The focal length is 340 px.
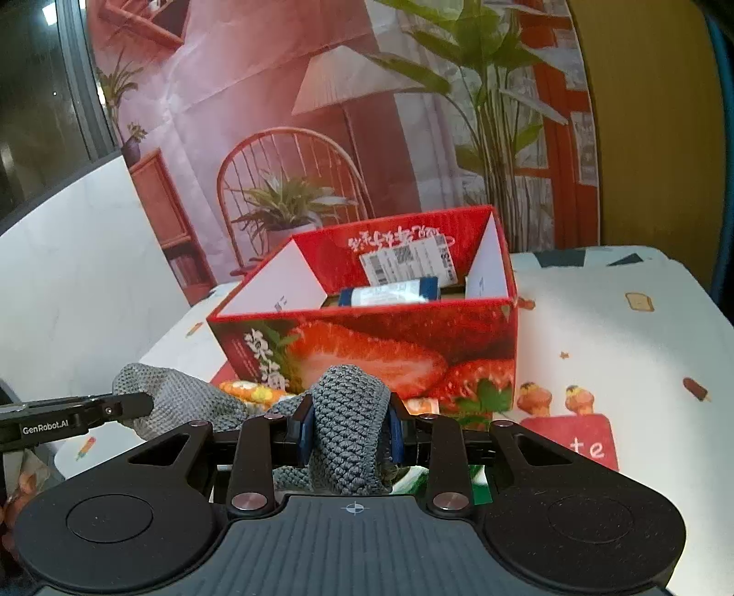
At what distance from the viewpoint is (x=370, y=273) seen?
20.60 inches

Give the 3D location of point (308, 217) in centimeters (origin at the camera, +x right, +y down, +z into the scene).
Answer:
(-10.8, -25.3, 81.3)

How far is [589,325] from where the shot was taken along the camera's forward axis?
35.9 centimetres

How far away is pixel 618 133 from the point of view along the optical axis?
0.437 metres

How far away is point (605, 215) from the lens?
55.3 centimetres

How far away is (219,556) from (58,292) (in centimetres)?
145.1

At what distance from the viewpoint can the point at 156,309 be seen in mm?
1227

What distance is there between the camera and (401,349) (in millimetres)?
294

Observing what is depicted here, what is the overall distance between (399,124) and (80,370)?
4.655 ft

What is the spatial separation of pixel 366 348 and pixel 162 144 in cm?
91.9

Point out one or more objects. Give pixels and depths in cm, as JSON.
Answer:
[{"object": "box", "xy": [367, 349], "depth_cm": 30.7}]

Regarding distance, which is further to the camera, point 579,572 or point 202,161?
point 202,161

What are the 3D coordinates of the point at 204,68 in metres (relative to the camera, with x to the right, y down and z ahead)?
(-0.371, -0.631, 0.623)

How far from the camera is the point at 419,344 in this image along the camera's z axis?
286 millimetres

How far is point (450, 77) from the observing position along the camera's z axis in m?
0.518

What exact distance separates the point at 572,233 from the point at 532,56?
0.381 meters

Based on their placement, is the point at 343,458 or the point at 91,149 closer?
the point at 343,458

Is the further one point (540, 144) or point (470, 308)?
point (540, 144)
